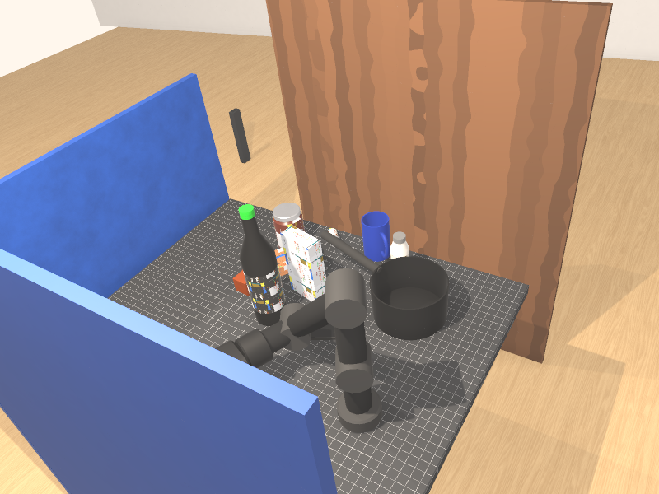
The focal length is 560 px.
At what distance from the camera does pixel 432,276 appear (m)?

Roughly 1.27 meters.

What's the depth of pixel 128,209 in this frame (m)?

Roughly 1.42 meters.

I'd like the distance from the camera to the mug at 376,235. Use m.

Roughly 1.36 meters.

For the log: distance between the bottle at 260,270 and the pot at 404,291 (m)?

Roughly 0.35 meters.

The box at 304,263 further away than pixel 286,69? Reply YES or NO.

NO.

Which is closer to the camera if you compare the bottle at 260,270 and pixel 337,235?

The bottle at 260,270.

